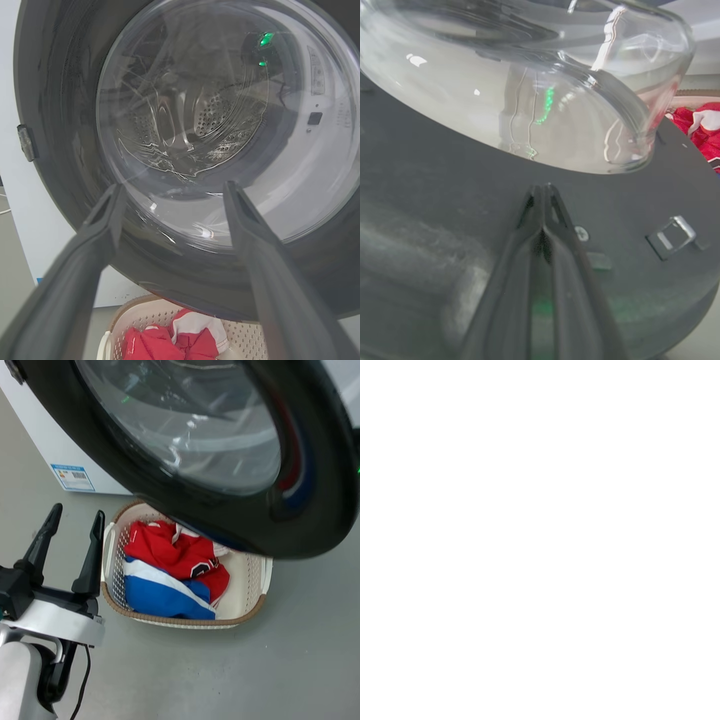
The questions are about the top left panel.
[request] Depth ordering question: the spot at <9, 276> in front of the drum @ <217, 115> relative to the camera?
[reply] nope
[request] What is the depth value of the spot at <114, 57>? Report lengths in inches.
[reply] approximately 12.8 inches
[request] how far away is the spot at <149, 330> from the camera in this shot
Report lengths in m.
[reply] approximately 0.453 meters
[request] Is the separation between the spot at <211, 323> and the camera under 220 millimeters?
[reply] nope
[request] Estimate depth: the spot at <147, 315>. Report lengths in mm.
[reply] approximately 478 millimeters
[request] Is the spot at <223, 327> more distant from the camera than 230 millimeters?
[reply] yep
